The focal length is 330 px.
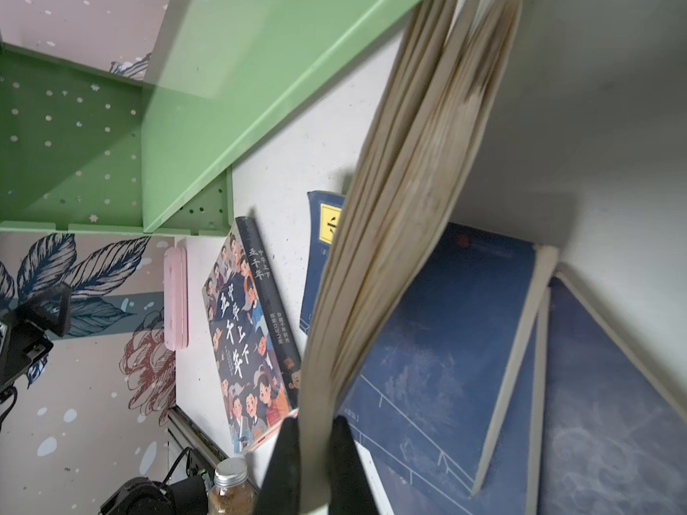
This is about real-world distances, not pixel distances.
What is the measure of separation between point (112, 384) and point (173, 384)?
0.440ft

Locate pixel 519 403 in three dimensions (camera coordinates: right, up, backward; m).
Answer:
(0.083, -0.065, -0.168)

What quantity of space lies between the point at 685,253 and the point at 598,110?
6.9 cm

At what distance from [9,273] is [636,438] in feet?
3.036

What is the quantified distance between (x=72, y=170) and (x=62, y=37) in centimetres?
45.0

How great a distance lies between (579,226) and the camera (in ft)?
0.564

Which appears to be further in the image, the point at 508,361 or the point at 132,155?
the point at 132,155

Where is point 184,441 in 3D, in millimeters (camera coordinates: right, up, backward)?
(-336, -361, -676)

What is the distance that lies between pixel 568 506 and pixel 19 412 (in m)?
0.890

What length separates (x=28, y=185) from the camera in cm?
33.6

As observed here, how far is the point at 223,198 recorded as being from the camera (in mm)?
493

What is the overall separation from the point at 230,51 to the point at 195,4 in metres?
0.101

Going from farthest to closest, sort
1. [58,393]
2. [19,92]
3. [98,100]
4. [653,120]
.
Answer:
[58,393], [98,100], [19,92], [653,120]

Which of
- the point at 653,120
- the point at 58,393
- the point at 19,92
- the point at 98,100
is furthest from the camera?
the point at 58,393

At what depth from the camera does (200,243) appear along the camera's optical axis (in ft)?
2.015

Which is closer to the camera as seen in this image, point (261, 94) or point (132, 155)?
point (261, 94)

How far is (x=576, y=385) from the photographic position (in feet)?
0.531

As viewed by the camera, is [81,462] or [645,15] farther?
[81,462]

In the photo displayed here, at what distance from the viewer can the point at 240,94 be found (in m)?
0.181

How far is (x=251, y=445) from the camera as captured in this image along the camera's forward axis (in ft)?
1.272

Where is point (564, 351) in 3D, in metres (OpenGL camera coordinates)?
(0.102, -0.041, -0.166)

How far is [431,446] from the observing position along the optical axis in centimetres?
20.6

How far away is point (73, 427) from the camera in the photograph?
665 mm
